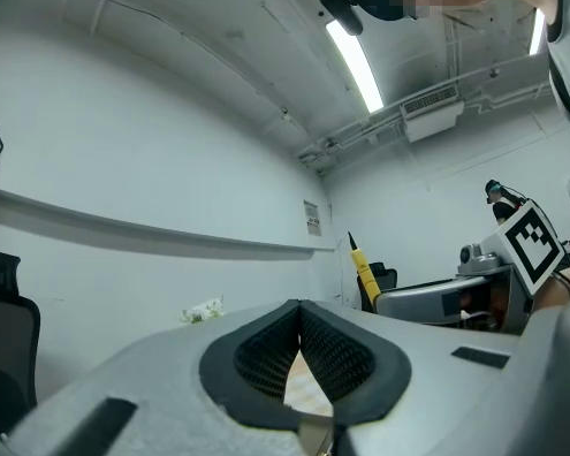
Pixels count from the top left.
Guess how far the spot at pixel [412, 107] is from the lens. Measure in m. 1.719
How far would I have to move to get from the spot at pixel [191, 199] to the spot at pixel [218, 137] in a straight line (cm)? 80.0
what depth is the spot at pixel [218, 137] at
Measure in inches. 64.1
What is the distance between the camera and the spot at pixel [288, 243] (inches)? 81.7
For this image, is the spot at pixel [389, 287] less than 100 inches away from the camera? yep
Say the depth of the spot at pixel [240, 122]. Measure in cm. 195.1
